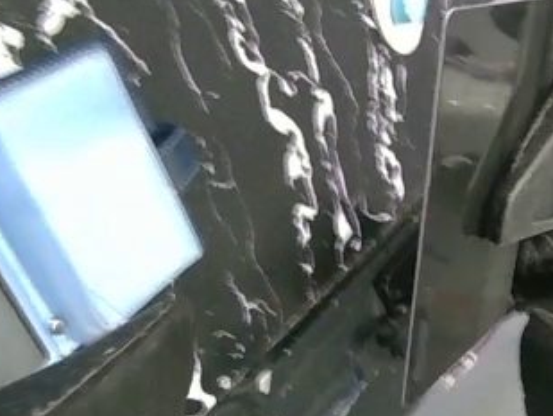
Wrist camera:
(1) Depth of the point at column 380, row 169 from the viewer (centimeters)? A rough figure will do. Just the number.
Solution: 48
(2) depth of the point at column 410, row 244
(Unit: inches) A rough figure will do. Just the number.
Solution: 20
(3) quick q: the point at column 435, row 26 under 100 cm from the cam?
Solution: Yep
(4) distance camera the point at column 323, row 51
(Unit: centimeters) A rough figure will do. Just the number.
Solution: 43
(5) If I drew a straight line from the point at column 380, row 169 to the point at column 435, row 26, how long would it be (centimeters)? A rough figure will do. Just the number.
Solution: 15
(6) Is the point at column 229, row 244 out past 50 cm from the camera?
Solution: Nope
